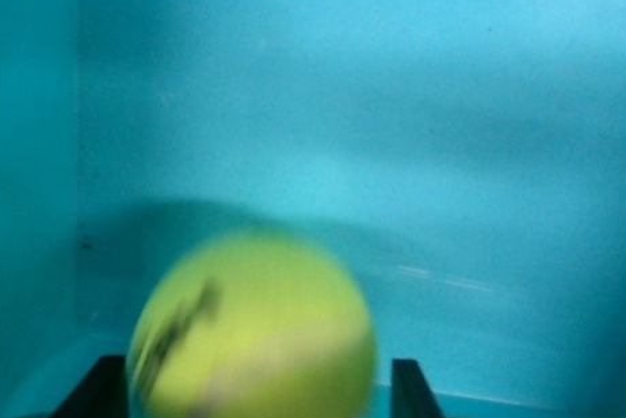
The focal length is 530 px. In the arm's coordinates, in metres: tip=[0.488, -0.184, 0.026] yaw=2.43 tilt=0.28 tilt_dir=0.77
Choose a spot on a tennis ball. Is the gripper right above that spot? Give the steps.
Tennis ball: pixel (254, 353)
Going straight down, the gripper lands at: (262, 376)
Error right in the picture: about 0.000 m
Error up in the picture: about 0.025 m
Picture right, in the arm's axes = (cos(yaw), sin(yaw)) = (cos(2.43), sin(2.43)) = (-0.757, 0.653)
Picture up, in the arm's axes = (-sin(yaw), cos(yaw)) = (-0.653, -0.757)
Move = error right * picture right + error up * picture up = 0.000 * (-0.757, 0.653) + 0.025 * (-0.653, -0.757) = (-0.016, -0.019) m
Target = tip + move = (0.488, -0.184) + (-0.016, -0.019) = (0.472, -0.203) m
Length of the move = sqrt((-0.016)^2 + (-0.019)^2) = 0.025 m
Lined up (within 0.02 m)? 0.025 >= 0.02, so no
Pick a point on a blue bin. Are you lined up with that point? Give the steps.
Blue bin: pixel (449, 68)
Going straight down, the gripper lands at: (262, 376)
Error right in the picture: about 0.056 m
Error up in the picture: about 0.089 m
Picture right, in the arm's axes = (cos(yaw), sin(yaw)) = (cos(2.43), sin(2.43)) = (-0.757, 0.653)
Picture up, in the arm's axes = (-sin(yaw), cos(yaw)) = (-0.653, -0.757)
Move = error right * picture right + error up * picture up = 0.056 * (-0.757, 0.653) + 0.089 * (-0.653, -0.757) = (-0.101, -0.031) m
Target = tip + move = (0.488, -0.184) + (-0.101, -0.031) = (0.387, -0.215) m
Length of the move = sqrt((-0.101)^2 + (-0.031)^2) = 0.106 m
Lined up (within 0.02 m)? 0.106 >= 0.02, so no
